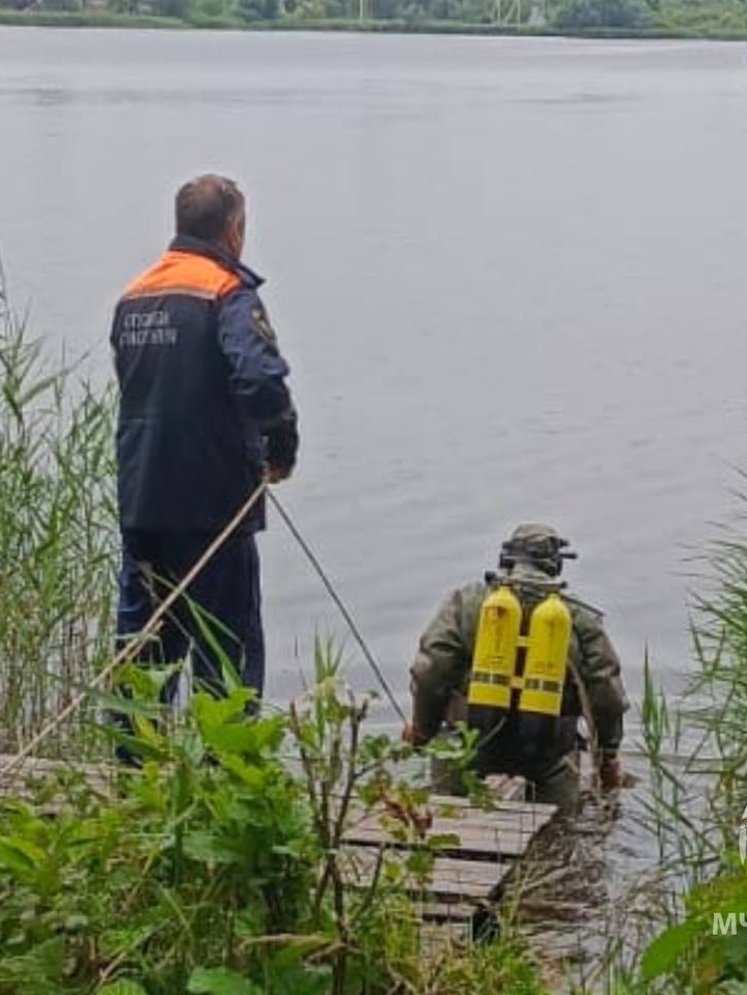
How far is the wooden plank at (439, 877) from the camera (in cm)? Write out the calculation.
Endpoints: (345, 863), (504, 881)
True size ≈ 33.9 cm
Size in the image = √((504 − 345)² + (881 − 863)²) = 160 px
Focal length ≈ 2360 px
Depth = focal length × true size ÷ size in the image = 2360 × 33.9 ÷ 160 = 500.0 cm
